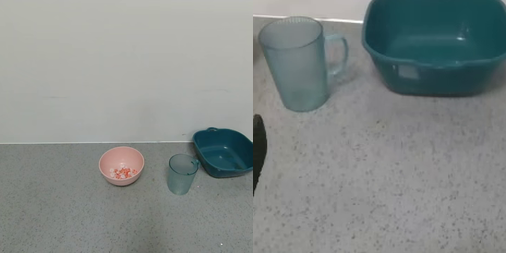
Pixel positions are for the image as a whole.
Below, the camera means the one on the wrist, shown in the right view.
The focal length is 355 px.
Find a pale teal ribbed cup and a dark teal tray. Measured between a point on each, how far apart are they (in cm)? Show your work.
Pale teal ribbed cup: pixel (297, 61), depth ≈ 44.7 cm
Dark teal tray: pixel (440, 36), depth ≈ 60.5 cm
Offset in the image plane ≈ 22.9 cm
Depth offset = 60.5 - 44.7 = 15.8 cm
Total distance = √(offset in the image plane² + depth offset²) = √(22.9² + 15.8²) = 27.8 cm
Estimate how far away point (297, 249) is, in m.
0.372
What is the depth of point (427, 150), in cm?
45.4
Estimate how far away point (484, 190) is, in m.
0.408
